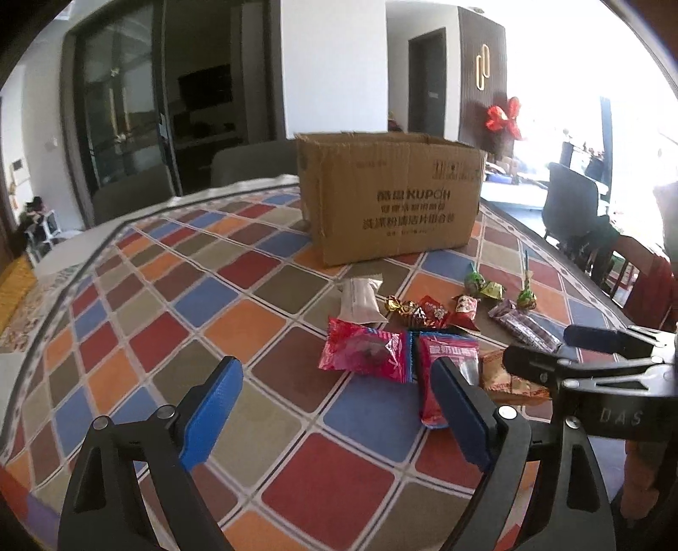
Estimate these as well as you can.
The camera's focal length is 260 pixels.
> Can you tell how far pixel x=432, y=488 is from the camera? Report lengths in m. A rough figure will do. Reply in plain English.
Pixel x=432, y=488 is at a depth of 0.12 metres.
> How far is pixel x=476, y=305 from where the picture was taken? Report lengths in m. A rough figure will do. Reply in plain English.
Pixel x=476, y=305 sits 0.24 metres from the camera.
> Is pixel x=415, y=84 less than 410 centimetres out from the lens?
yes
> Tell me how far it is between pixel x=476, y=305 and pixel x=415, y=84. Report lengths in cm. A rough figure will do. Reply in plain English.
The direct distance between pixel x=476, y=305 and pixel x=415, y=84 works out to 376 centimetres.
